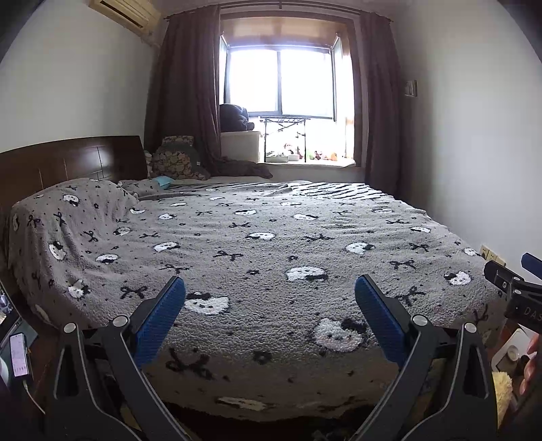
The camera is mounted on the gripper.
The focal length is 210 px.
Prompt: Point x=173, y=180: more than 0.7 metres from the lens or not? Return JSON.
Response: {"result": true}

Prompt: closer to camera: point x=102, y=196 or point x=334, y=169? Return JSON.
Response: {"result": "point x=102, y=196"}

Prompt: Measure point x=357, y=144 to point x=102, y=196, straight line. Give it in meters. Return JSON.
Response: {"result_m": 2.09}

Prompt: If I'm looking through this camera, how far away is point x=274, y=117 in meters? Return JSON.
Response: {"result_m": 1.92}

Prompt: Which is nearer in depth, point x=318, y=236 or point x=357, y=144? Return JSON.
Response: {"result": "point x=318, y=236"}

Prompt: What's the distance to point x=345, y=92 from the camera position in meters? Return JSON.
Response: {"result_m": 1.97}

